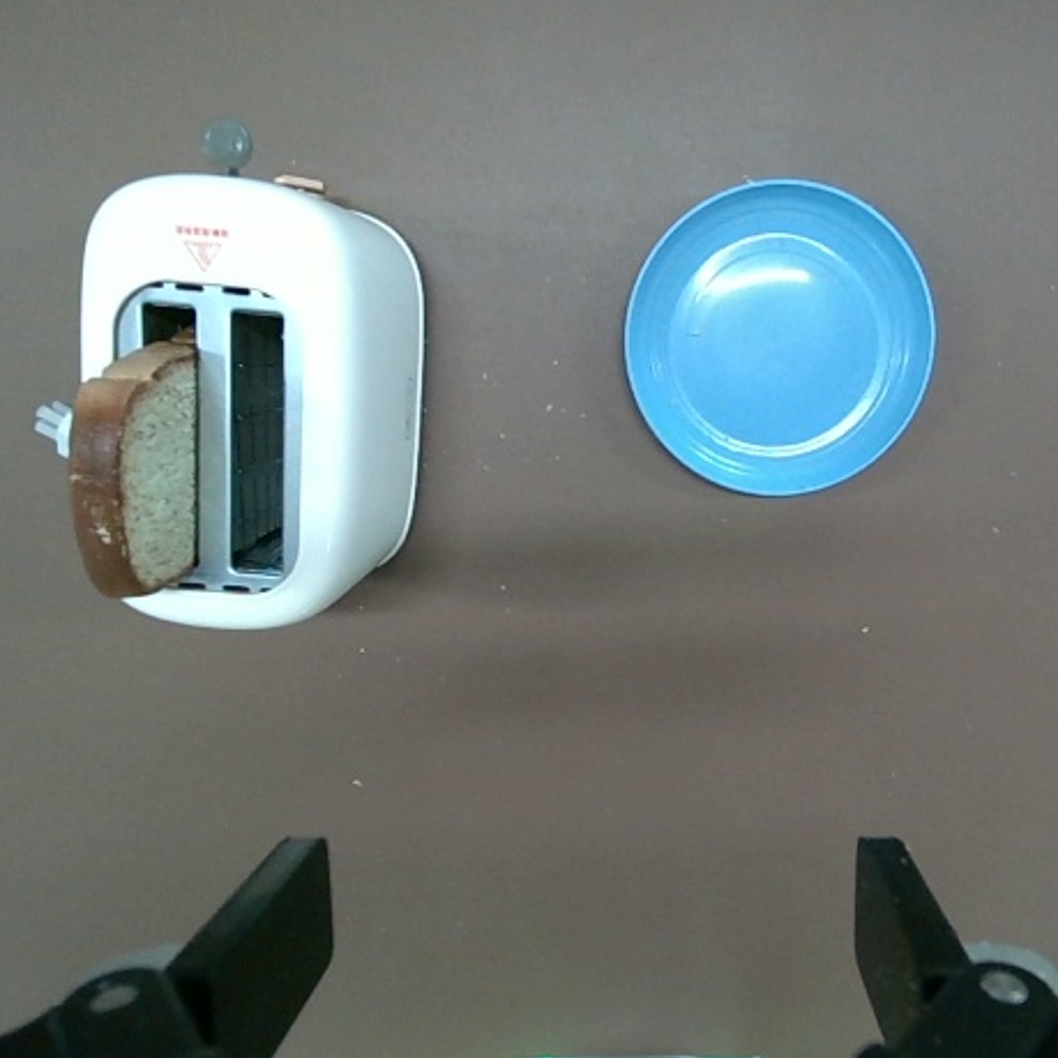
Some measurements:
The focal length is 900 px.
<question>Which side of the top bread slice at 134,519, right or left from the camera's view, is farther from the toaster at 300,296 for a hand to reach in?</question>
<answer>left</answer>
<question>In the camera image, the top bread slice at 134,519 is present on which side of the toaster at 300,296: right or left?</question>
<answer>left</answer>
<question>Which side of the frame, right or left, is free of the blue plate at 780,330?</question>
<answer>left</answer>
<question>Pushing the blue plate at 780,330 from its left side in the image, would it travel toward the middle or the edge of the photo?</question>
<answer>the edge</answer>
